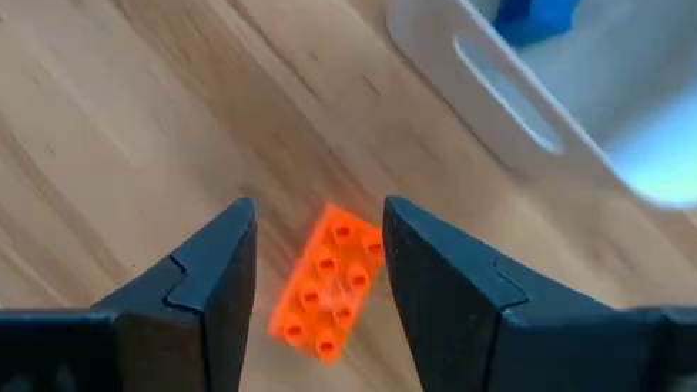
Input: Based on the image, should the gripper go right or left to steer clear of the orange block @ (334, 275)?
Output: left
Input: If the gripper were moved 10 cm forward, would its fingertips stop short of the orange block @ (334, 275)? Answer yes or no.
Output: no
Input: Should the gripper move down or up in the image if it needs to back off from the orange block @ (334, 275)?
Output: up
